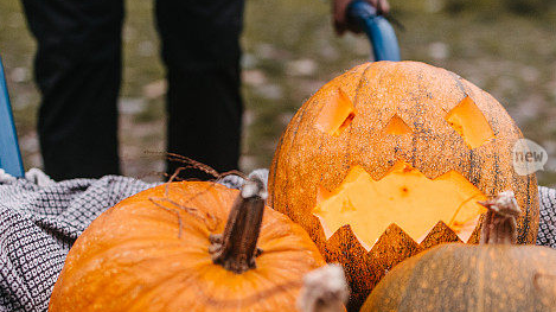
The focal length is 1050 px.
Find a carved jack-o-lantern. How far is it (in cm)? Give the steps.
Location: (395, 167)
Edges: (269, 191), (521, 137)
Size in the image = √((521 − 269)² + (191 − 137)²) = 258 px
Real size ≈ 27.1 cm
Depth = focal length × real size / size in the image = 1050 × 27.1 / 258 = 110.3 cm
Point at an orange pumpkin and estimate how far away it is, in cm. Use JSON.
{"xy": [171, 295], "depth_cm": 92.4}
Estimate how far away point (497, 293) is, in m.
0.913
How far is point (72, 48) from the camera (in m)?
1.335
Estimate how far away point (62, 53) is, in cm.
133.4
